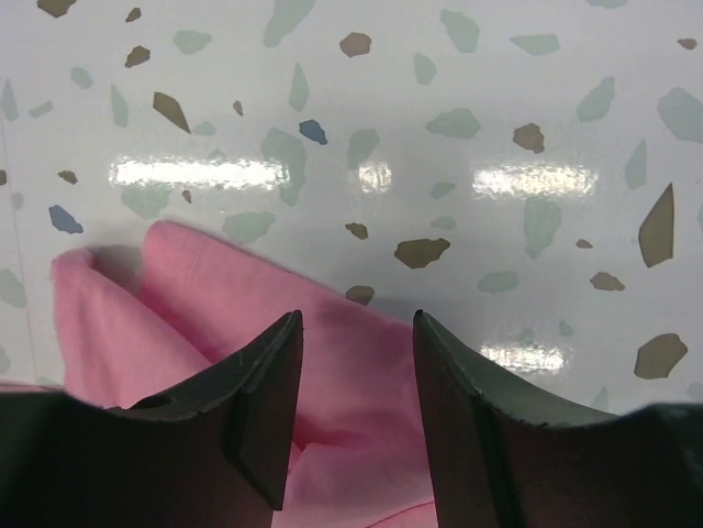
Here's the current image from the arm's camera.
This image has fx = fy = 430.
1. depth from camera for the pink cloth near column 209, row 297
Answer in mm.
~169 millimeters
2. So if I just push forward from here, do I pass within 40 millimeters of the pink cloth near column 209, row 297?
No
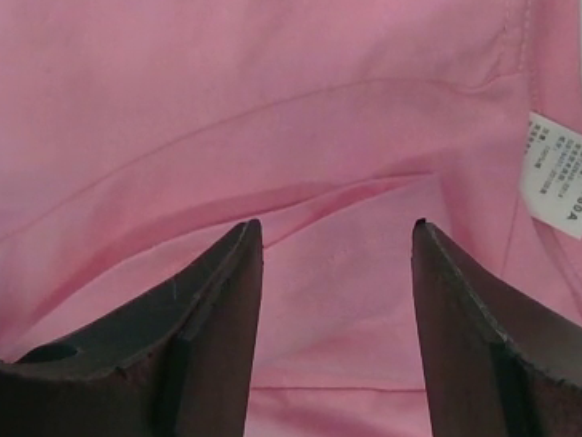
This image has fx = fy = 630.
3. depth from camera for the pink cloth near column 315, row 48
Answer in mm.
~206 millimeters
